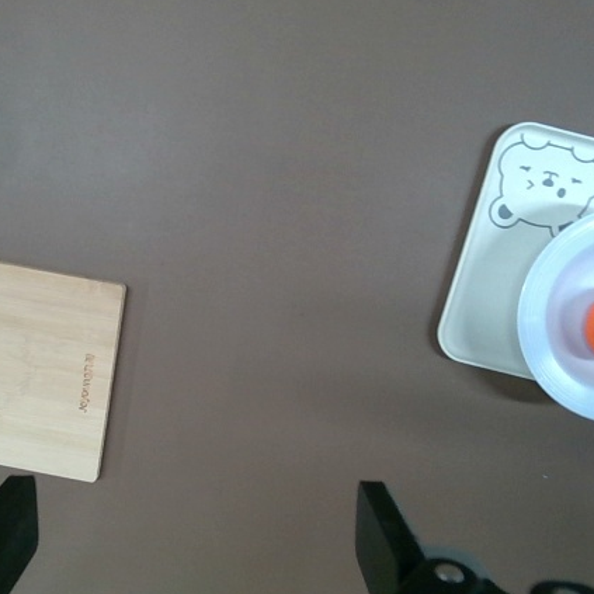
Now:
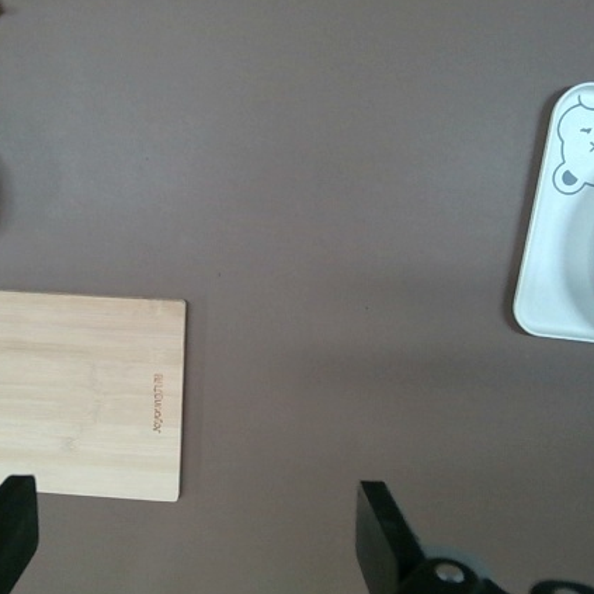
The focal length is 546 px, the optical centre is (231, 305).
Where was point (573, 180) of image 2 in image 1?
[508, 214]
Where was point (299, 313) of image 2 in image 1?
[235, 311]
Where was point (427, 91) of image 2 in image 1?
[382, 111]
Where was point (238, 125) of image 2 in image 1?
[196, 120]
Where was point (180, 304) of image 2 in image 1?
[120, 287]
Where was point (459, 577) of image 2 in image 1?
on the gripper
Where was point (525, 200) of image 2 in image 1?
[465, 228]
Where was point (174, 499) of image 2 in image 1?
[93, 480]
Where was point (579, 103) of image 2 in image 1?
[521, 141]
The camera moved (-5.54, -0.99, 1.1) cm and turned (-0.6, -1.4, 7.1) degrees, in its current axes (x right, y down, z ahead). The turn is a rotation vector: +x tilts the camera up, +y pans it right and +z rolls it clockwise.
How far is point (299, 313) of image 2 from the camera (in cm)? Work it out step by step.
In image 1: (235, 311)
Lens distortion: small
Without the rotation = (235, 311) rotated by (0.6, 1.4, -7.1) degrees = (249, 304)
Parallax in x = 249 - 299 = -50 px
Pixels from centre = 249 - 231 = 18 px
Depth = (focal length · move right - pixels from centre · move ahead) / parallax = (546 · (-5.54) - 18 · 1.1) / (-50) = (-3024.84 - 19.8) / (-50) = -3044.64 / (-50) = 60.9 cm
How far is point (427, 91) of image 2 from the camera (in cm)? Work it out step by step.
In image 1: (382, 111)
Lens distortion: small
Without the rotation = (382, 111) rotated by (0.6, 1.4, -7.1) degrees = (371, 85)
Parallax in x = 371 - 427 = -56 px
Pixels from centre = 371 - 231 = 140 px
Depth = (focal length · move right - pixels from centre · move ahead) / parallax = (546 · (-5.54) - 140 · 1.1) / (-56) = (-3024.84 - 154) / (-56) = -3178.84 / (-56) = 56.8 cm
